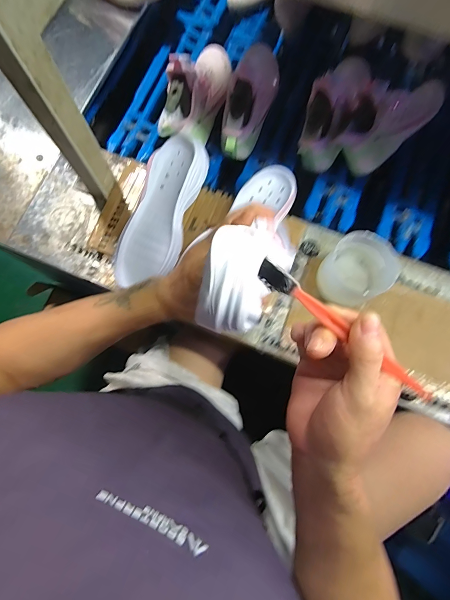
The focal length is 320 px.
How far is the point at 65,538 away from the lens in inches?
7.28

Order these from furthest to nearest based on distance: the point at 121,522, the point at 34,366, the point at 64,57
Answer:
1. the point at 64,57
2. the point at 34,366
3. the point at 121,522

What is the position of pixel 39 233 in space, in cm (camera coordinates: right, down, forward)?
(-31.9, -11.5, 55.4)

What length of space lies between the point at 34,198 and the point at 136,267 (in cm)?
23.9

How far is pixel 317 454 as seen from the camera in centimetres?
24.3

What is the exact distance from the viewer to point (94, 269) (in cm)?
54.2

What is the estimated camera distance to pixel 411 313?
20.35 inches

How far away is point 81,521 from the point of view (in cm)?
19.7

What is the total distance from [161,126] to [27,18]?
269 mm

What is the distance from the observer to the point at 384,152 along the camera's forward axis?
0.573 meters

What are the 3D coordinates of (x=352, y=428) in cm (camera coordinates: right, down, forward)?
(8.7, 8.8, 22.1)

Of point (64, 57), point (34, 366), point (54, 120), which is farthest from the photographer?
point (64, 57)

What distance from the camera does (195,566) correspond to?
0.675 feet

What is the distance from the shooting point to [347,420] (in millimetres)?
222

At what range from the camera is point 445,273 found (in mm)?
540

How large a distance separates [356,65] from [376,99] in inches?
5.55

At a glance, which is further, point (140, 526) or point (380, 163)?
point (380, 163)

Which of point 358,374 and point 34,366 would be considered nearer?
point 358,374

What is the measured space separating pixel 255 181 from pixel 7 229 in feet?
1.430

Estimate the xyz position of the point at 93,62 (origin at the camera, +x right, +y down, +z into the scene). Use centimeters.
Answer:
(-25.7, -46.6, 63.0)

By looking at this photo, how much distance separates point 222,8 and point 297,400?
87.0cm

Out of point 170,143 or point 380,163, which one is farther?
point 380,163

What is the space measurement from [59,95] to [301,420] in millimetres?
443
